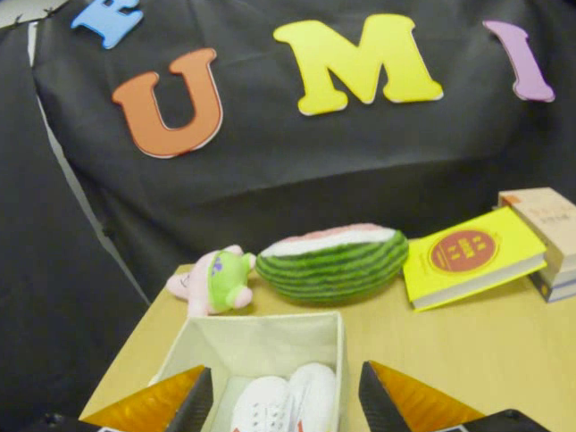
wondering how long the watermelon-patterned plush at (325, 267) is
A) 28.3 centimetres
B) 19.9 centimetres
A) 28.3 centimetres

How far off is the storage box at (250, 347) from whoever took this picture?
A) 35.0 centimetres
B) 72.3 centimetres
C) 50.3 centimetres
A) 35.0 centimetres

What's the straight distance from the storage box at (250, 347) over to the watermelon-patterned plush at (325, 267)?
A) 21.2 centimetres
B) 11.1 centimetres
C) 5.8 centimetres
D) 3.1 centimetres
A) 21.2 centimetres

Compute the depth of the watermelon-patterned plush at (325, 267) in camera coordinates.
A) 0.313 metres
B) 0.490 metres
B) 0.490 metres

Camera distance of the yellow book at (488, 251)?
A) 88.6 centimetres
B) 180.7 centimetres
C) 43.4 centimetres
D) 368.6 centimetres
C) 43.4 centimetres

